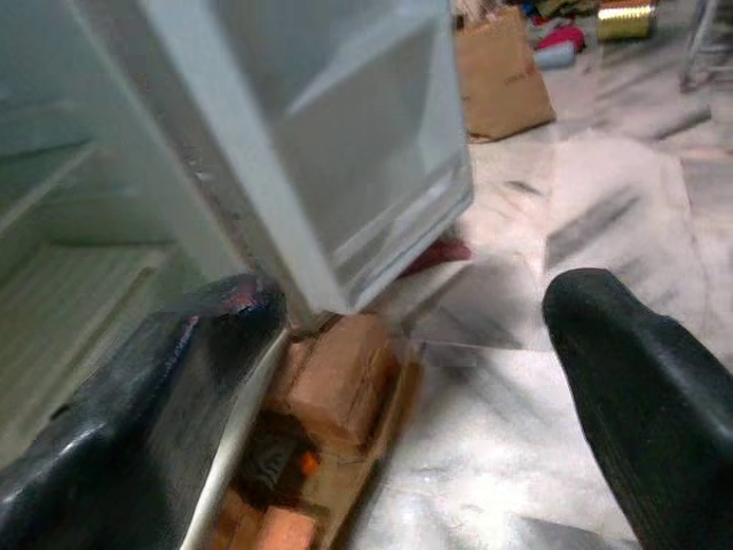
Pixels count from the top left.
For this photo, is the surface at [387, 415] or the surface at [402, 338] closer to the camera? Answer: surface at [387, 415]
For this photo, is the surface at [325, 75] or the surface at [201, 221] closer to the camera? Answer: surface at [325, 75]
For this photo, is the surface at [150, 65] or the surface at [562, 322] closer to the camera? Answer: surface at [562, 322]
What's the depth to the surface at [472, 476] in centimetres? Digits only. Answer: 78.1
